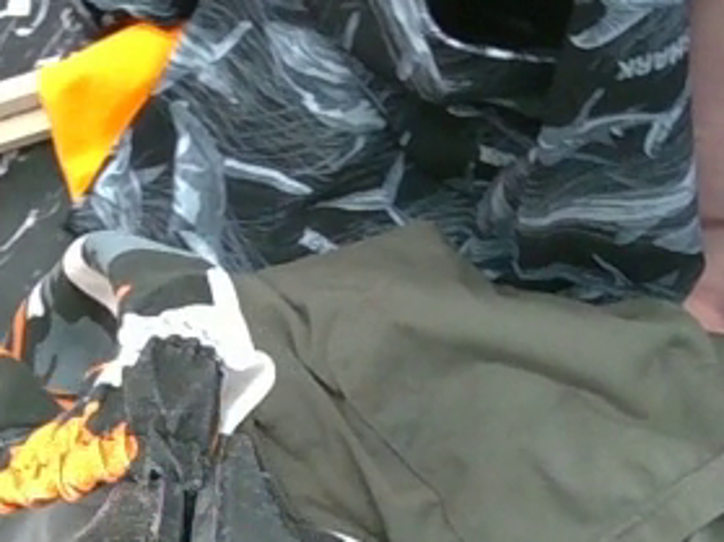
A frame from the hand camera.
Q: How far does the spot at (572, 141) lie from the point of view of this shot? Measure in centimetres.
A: 34.8cm.
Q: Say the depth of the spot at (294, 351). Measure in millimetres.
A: 464mm.
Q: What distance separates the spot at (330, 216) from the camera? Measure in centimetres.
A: 54.0cm.
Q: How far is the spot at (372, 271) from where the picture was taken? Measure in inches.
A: 18.5in.
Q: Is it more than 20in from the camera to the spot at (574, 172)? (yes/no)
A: No.
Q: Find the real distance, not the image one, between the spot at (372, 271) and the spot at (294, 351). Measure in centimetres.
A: 4.6cm.
